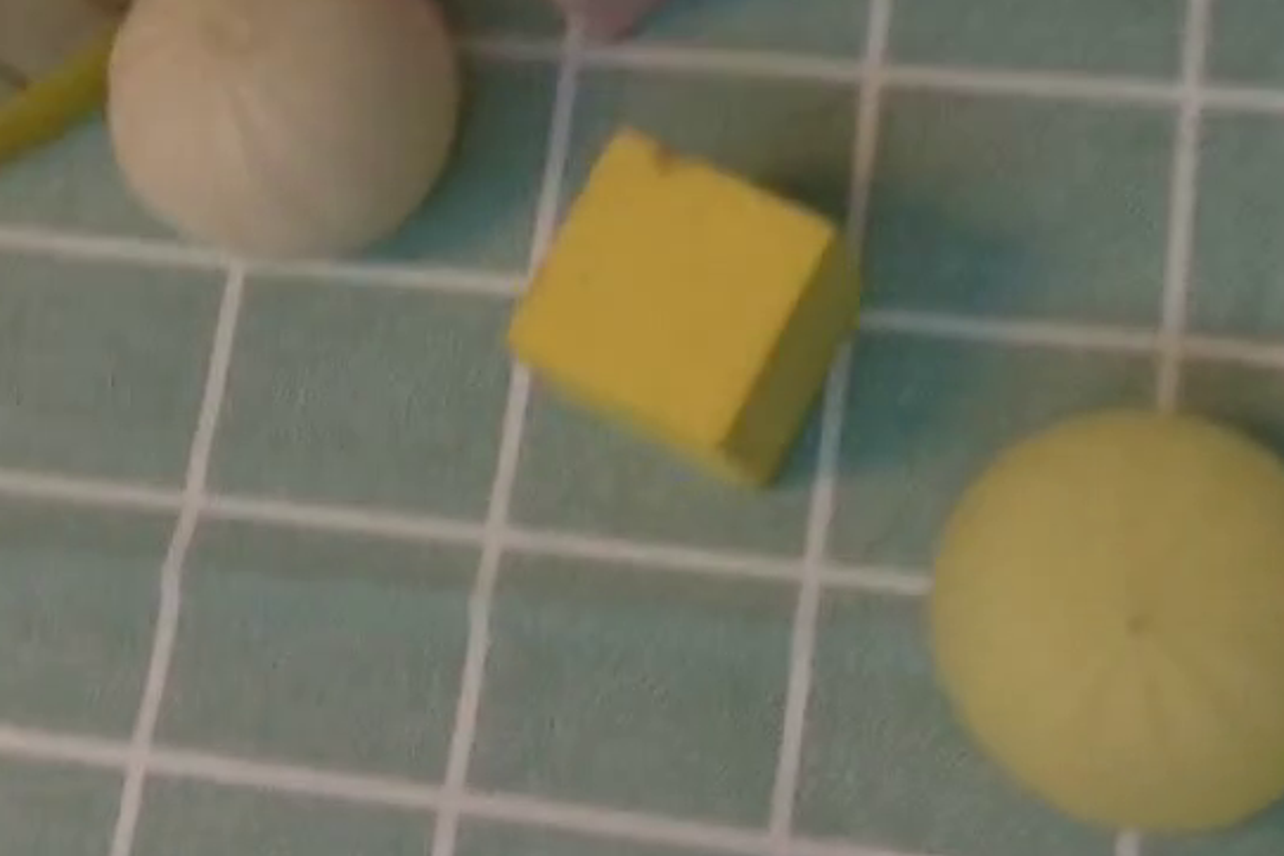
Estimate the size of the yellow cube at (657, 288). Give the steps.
True size: about 4.3 cm
Endpoints: (558, 239), (825, 372)
Apparent size = sqrt((825 - 558)^2 + (372 - 239)^2) = 298 px
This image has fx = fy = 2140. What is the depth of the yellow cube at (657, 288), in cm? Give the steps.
Depth = focal length * true size / apparent size = 2140 * 4.3 / 298 = 30.9 cm
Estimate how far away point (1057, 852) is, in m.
0.29
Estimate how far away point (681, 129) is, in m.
0.33
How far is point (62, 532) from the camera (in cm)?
33.1
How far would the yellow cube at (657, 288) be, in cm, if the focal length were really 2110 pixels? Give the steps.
Depth = focal length * true size / apparent size = 2110 * 4.3 / 298 = 30.4 cm
